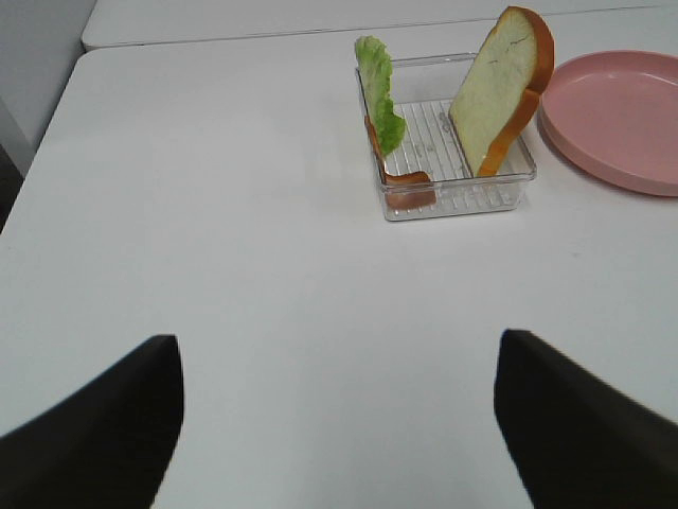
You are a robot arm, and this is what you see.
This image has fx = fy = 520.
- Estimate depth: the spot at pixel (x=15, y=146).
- 57.4 centimeters
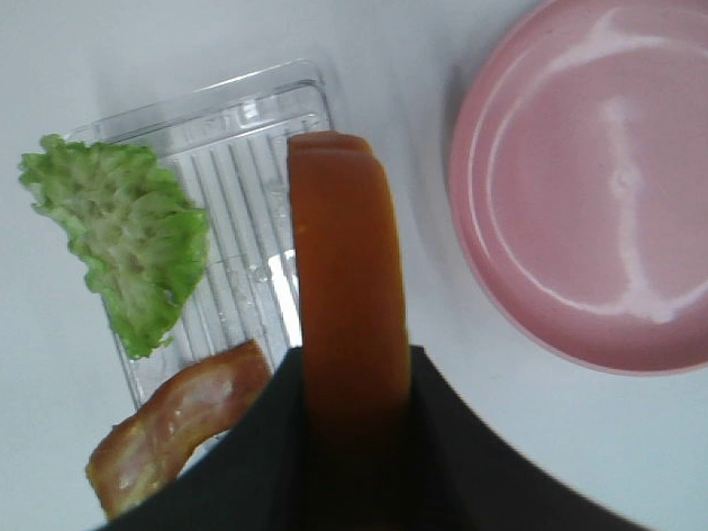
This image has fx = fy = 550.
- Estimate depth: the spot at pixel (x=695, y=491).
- 33.3 centimeters
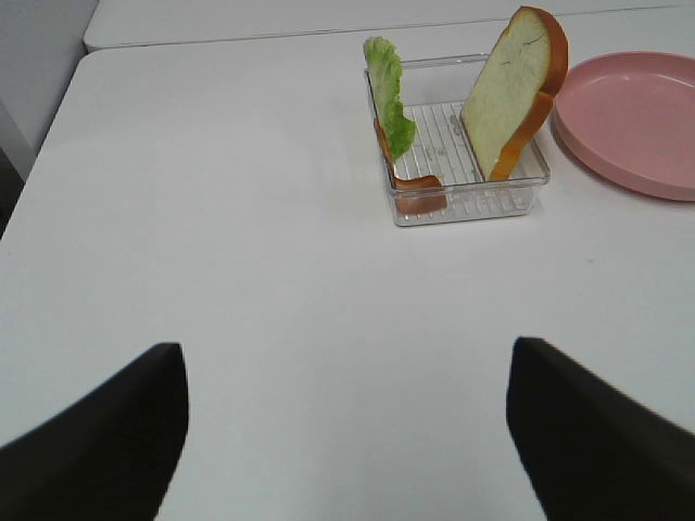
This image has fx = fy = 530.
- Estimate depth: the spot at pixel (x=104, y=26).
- 71.4 centimeters
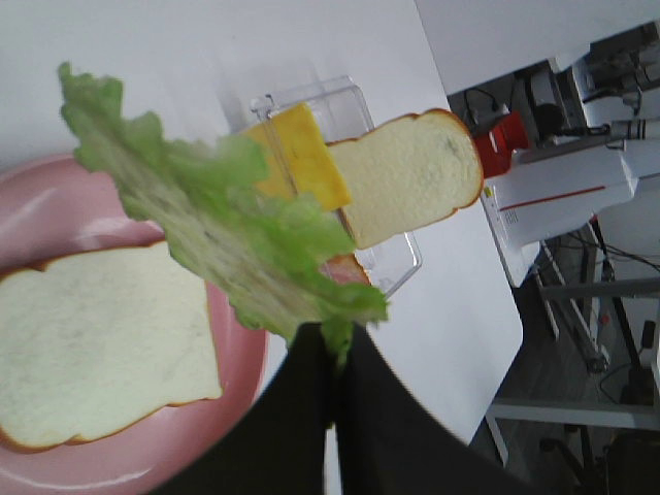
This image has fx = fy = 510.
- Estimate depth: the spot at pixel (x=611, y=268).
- 347.0 centimeters
